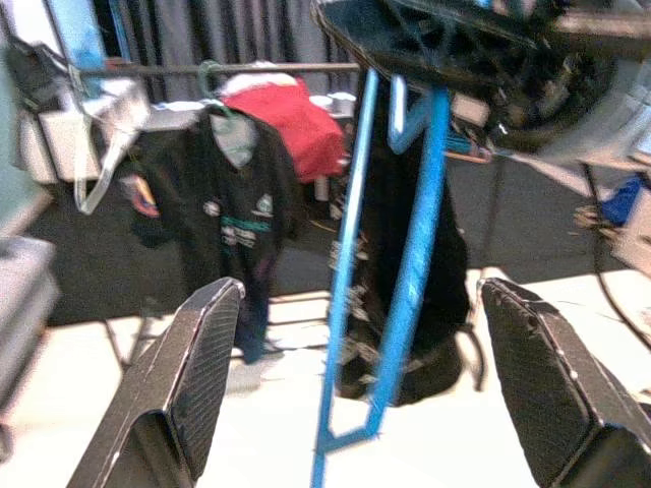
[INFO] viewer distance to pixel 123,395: 7.0 cm
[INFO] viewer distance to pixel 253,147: 88.5 cm
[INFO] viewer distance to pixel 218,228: 91.5 cm
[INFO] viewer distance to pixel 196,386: 7.8 cm
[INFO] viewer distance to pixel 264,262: 95.7 cm
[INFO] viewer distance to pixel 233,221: 90.9 cm
